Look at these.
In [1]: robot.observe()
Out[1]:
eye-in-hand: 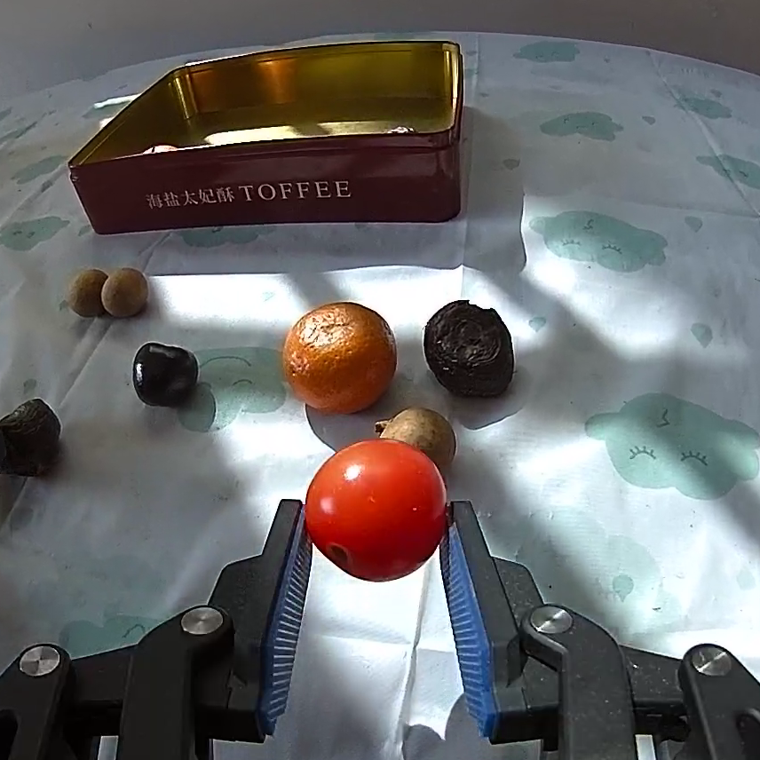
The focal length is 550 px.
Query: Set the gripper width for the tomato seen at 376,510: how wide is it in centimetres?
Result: 2.9
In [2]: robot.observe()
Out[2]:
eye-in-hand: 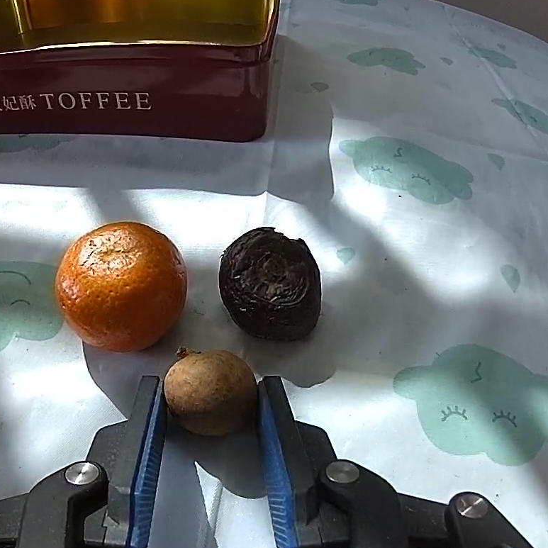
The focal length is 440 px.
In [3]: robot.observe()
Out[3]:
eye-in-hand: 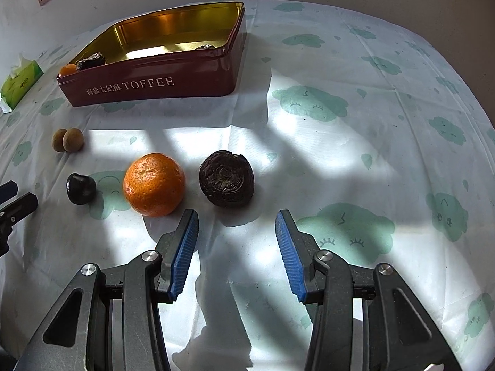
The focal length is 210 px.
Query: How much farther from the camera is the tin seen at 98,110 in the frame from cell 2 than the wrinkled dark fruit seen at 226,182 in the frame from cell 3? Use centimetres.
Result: 8.0
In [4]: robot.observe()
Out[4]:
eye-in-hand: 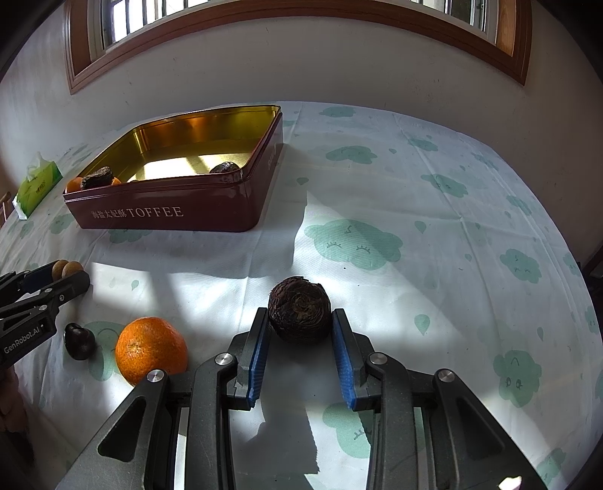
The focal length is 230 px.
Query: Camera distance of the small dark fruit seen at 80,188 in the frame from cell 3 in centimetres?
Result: 13.3
